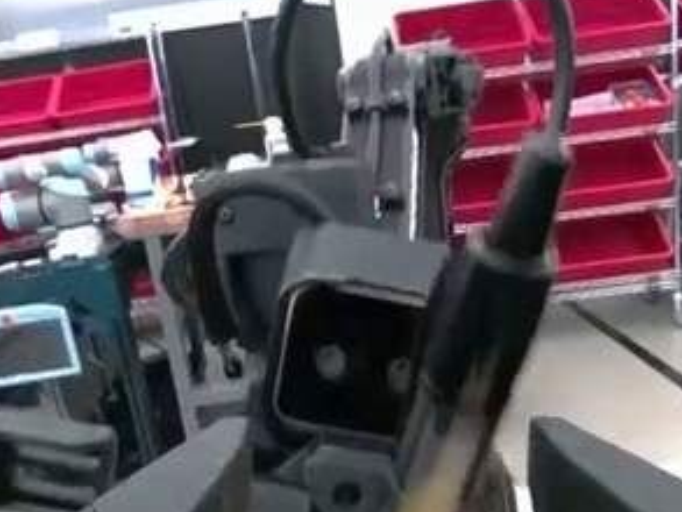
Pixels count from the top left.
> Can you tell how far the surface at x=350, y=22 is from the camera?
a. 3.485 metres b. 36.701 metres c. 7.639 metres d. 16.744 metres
a
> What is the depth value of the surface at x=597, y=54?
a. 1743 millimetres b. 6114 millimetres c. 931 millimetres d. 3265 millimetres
d
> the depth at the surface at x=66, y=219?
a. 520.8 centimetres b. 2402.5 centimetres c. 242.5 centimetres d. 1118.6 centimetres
c
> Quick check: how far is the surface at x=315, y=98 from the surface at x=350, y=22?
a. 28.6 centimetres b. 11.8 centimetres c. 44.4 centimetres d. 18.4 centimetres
c
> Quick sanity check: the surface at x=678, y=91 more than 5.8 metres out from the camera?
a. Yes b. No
b
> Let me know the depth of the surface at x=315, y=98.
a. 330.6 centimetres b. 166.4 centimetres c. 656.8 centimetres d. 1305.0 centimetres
a
